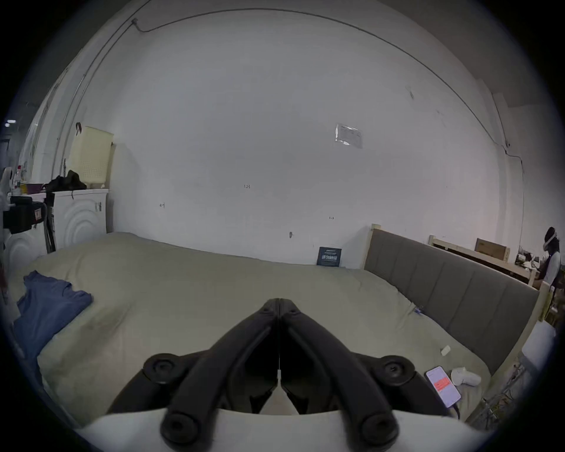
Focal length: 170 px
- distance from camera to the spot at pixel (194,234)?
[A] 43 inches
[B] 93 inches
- [A] 43 inches
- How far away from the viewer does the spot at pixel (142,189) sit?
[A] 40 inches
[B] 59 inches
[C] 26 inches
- [A] 40 inches
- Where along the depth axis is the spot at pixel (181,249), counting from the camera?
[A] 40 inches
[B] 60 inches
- [A] 40 inches
